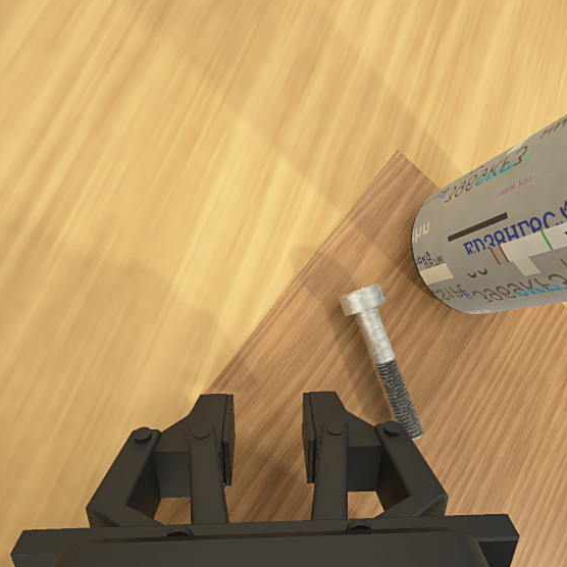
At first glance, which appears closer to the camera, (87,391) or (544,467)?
(87,391)

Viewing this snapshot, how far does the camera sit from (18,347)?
136mm

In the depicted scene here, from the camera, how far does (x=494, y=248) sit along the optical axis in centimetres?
13.6

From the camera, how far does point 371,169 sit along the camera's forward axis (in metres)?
0.182

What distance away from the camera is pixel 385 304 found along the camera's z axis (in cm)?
17.3

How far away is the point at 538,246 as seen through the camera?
4.82 inches

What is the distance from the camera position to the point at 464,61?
8.07 inches

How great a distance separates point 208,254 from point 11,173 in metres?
0.066

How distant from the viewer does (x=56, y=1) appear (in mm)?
157

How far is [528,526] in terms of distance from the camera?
0.174m

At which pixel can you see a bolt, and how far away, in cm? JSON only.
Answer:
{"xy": [382, 354], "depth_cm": 15.7}

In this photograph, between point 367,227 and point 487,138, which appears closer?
point 367,227

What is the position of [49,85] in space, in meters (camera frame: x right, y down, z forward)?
(-0.078, -0.066, 0.151)

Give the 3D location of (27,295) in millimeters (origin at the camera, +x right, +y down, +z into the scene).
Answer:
(-79, 4, 139)

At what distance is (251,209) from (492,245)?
3.19 inches

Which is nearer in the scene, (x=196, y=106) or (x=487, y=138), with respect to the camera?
(x=196, y=106)

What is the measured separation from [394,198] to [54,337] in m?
0.132

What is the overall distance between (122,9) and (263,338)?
0.128 m
